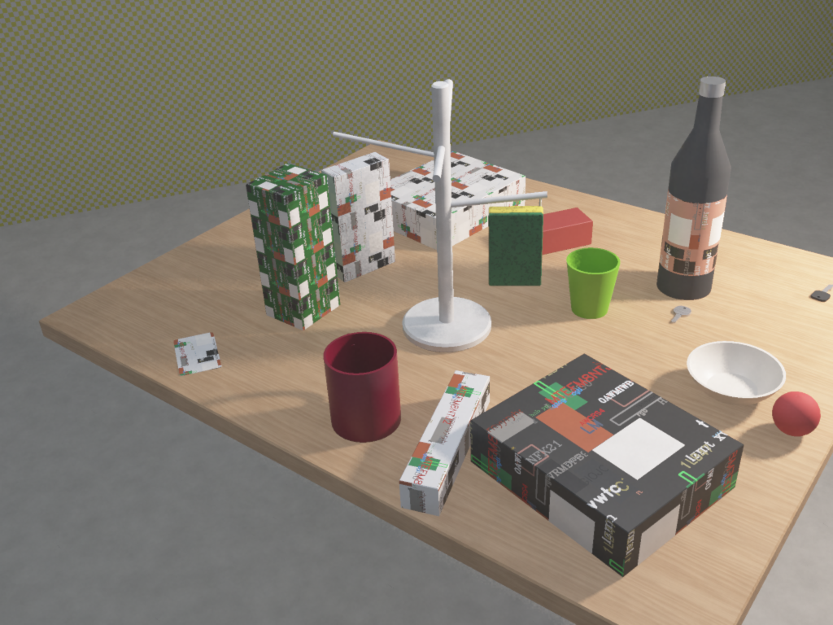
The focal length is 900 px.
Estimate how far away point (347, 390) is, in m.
0.995
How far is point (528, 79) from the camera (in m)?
3.796
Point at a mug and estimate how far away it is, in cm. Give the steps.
Position in the image: (364, 394)
Opposite edges: (358, 332), (368, 442)
Apparent size = √((368 − 358)² + (442 − 332)²) = 110 px
True size ≈ 12.8 cm
Distance from the camera = focal length × true size ÷ apparent size = 900 × 12.8 ÷ 110 = 104.7 cm
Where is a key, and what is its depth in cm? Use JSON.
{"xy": [822, 294], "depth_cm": 124.7}
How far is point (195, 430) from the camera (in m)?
2.336
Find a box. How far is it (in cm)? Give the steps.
Position in the image: (294, 244)
Opposite edges: (283, 165), (309, 326)
Apparent size = √((309 − 283)² + (326 − 165)²) = 163 px
True size ≈ 21.9 cm
Distance from the camera = focal length × true size ÷ apparent size = 900 × 21.9 ÷ 163 = 120.9 cm
